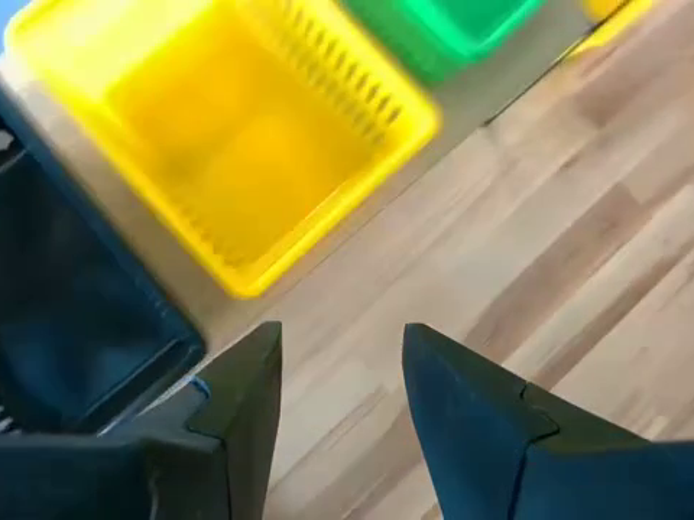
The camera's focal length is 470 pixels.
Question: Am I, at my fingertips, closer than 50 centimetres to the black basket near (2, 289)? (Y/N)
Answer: Y.

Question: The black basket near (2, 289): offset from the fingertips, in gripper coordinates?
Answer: Left by 16.3 centimetres, down by 3.6 centimetres and forward by 11.6 centimetres.

